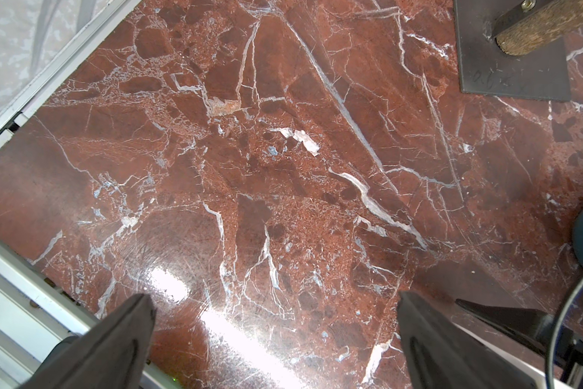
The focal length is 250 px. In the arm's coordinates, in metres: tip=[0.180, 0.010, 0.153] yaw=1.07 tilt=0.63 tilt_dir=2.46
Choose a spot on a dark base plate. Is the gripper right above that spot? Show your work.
Dark base plate: at (532, 76)
Spot straight below the gripper: (253, 245)
Error right in the picture ≈ 0.332 m
Error up in the picture ≈ 0.175 m
Picture right, in the arm's axes = (cos(yaw), sin(yaw)) = (cos(1.07), sin(1.07)) = (0.480, 0.877)
Picture up, in the arm's axes = (-sin(yaw), cos(yaw)) = (-0.877, 0.480)
Move = error right * picture right + error up * picture up = 0.332 * (0.480, 0.877) + 0.175 * (-0.877, 0.480) = (0.006, 0.375) m
New position = tip + move = (0.180, 0.010) + (0.006, 0.375) = (0.186, 0.385) m
Length of the move = sqrt(0.006^2 + 0.375^2) = 0.375 m
Lined up (within 0.02 m)? 0.375 >= 0.02, so no
